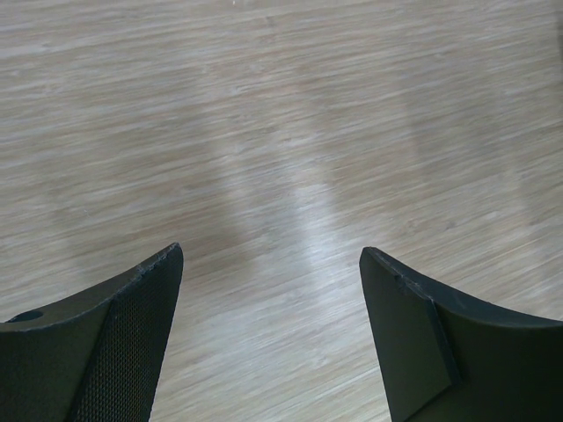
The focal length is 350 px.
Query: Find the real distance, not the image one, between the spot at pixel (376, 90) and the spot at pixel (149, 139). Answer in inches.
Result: My estimate is 6.1 inches.
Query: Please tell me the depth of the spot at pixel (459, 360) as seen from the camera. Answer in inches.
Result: That's 2.9 inches.
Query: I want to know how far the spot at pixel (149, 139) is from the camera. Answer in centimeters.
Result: Close to 20.2 centimeters.
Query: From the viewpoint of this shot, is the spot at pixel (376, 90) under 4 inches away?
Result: no
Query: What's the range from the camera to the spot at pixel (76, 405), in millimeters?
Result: 71 millimeters, roughly.
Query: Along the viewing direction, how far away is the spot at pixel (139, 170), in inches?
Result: Roughly 7.9 inches.
